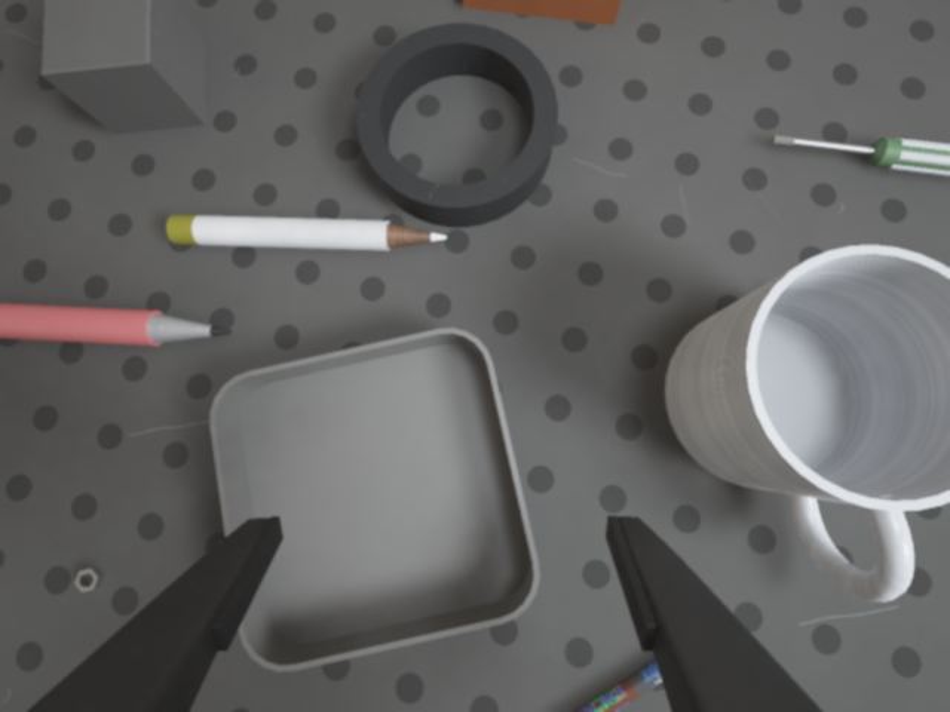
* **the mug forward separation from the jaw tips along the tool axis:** 11.8 cm.
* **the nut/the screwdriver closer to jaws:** The nut.
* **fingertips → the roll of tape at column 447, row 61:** 24.4 cm.
